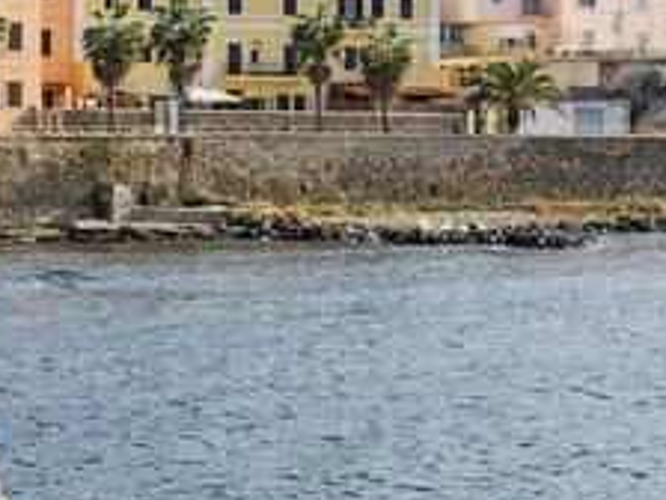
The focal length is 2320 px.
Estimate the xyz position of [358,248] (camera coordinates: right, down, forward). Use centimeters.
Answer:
(82, -5, 7547)

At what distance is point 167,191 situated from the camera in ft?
264

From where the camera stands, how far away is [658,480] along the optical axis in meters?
31.7

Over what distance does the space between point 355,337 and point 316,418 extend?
11.7 meters

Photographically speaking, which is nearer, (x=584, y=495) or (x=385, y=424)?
(x=584, y=495)

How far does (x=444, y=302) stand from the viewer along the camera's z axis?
57530 millimetres

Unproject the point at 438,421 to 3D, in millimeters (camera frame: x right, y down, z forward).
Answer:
(1693, 2741, 37302)

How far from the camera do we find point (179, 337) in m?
49.0

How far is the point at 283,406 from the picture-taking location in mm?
39229

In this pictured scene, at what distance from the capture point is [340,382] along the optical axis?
42.4 meters

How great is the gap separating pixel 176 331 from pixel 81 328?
2.01 m

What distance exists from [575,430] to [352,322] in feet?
53.2

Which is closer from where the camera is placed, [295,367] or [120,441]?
[120,441]

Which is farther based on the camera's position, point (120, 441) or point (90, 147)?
point (90, 147)

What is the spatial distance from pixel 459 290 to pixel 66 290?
10.2 m

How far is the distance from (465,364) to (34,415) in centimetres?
1043

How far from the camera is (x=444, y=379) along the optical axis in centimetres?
4269

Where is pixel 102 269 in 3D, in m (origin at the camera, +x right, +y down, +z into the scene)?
(-6.36, 0.53, 65.16)

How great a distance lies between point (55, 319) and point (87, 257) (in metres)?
17.7

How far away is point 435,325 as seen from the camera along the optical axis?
51934 mm

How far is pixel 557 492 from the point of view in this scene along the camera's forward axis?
1201 inches

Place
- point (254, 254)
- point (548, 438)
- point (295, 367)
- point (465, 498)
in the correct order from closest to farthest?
point (465, 498), point (548, 438), point (295, 367), point (254, 254)

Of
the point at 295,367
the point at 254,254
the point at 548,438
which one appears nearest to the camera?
the point at 548,438
